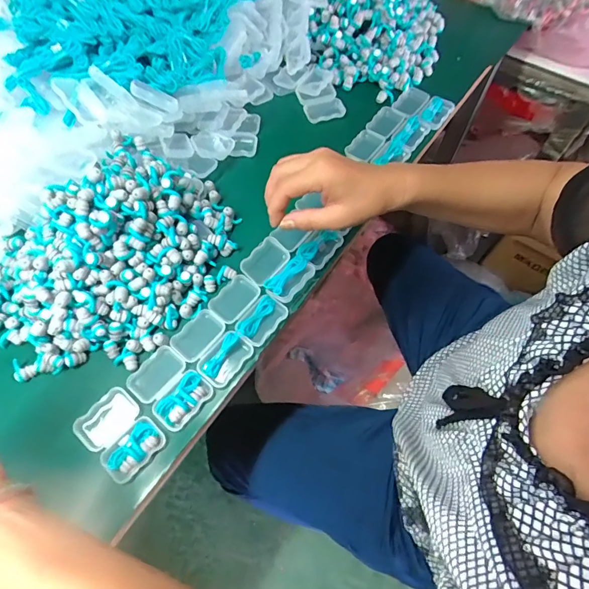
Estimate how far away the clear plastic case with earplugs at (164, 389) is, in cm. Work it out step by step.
Edges: (145, 361), (196, 413)
True size ≈ 7.4 cm
Size in the image = sqrt((196 - 145)^2 + (413 - 361)^2) = 73 px
Focal length ≈ 400 px
Depth = focal length * true size / size in the image = 400 * 7.4 / 73 = 40.5 cm
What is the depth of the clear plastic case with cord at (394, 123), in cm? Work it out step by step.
Edges: (383, 140), (421, 106)
True size ≈ 6.9 cm
Size in the image = sqrt((421 - 383)^2 + (140 - 106)^2) = 51 px
Depth = focal length * true size / size in the image = 400 * 6.9 / 51 = 54.1 cm
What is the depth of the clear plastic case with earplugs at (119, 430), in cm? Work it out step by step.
Edges: (93, 405), (146, 465)
True size ≈ 7.6 cm
Size in the image = sqrt((146 - 93)^2 + (465 - 405)^2) = 80 px
Depth = focal length * true size / size in the image = 400 * 7.6 / 80 = 38.0 cm
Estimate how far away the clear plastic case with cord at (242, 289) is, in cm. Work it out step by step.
Edges: (222, 289), (275, 330)
True size ≈ 7.3 cm
Size in the image = sqrt((275 - 222)^2 + (330 - 289)^2) = 67 px
Depth = focal length * true size / size in the image = 400 * 7.3 / 67 = 43.6 cm
